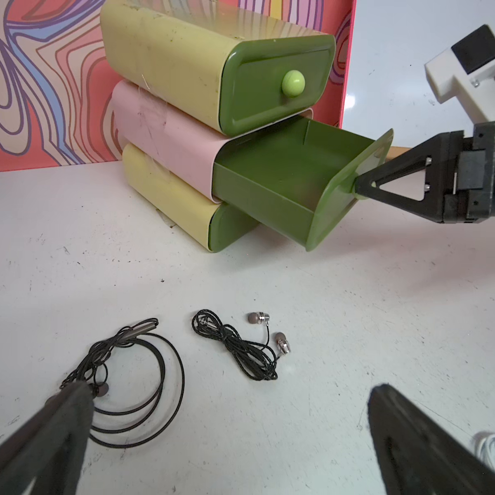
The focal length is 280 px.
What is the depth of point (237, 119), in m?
0.27
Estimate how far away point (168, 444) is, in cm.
22.1
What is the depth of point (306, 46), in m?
0.29
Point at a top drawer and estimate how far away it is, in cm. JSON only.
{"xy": [233, 64], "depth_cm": 22.9}
